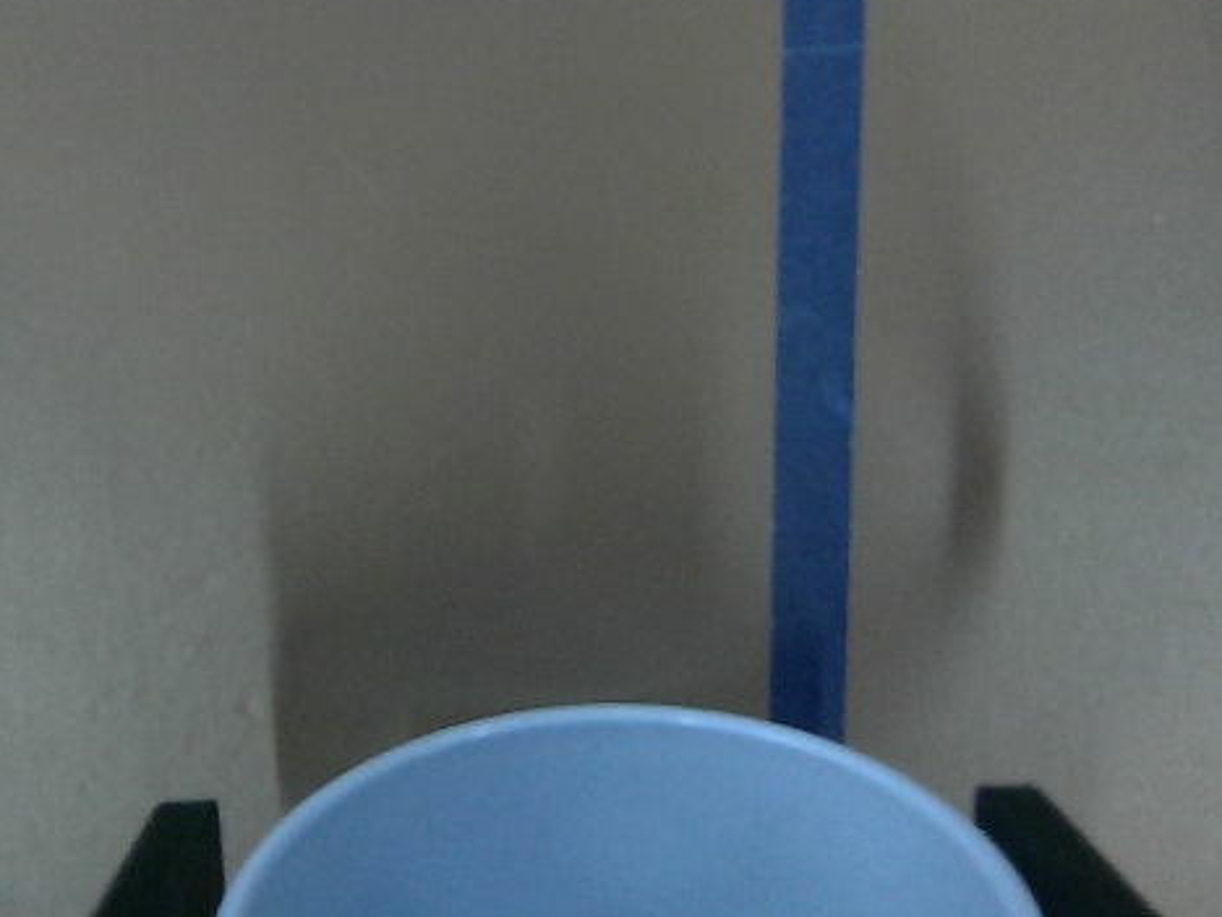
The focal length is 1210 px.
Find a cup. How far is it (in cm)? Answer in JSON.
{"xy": [583, 855], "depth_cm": 14.8}
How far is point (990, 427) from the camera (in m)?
0.154
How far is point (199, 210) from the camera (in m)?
0.145
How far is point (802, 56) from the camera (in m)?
0.145
